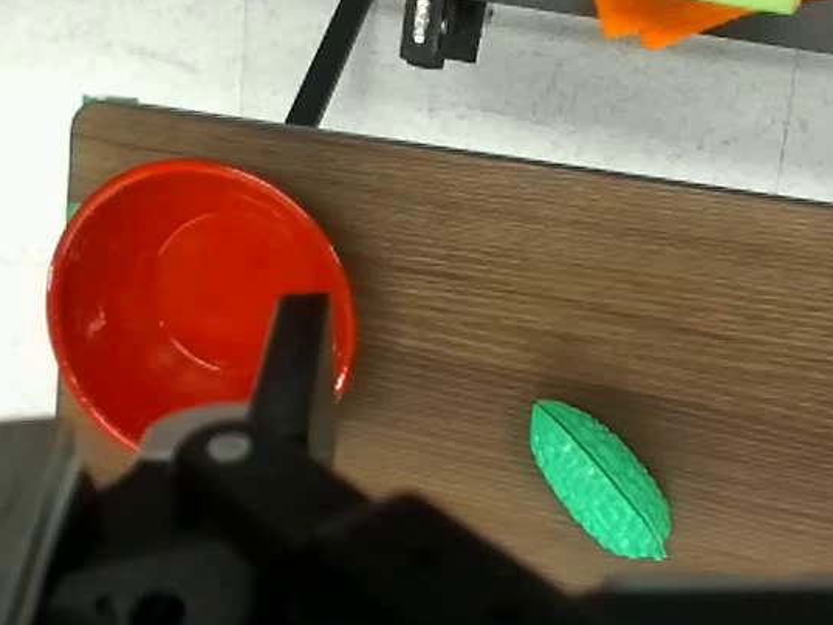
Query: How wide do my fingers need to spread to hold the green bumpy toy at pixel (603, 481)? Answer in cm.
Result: I'd put it at 4.4 centimeters.
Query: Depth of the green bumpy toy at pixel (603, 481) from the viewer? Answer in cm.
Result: It's about 54.7 centimeters away.
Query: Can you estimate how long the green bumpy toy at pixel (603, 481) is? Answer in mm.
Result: Probably 99 millimeters.
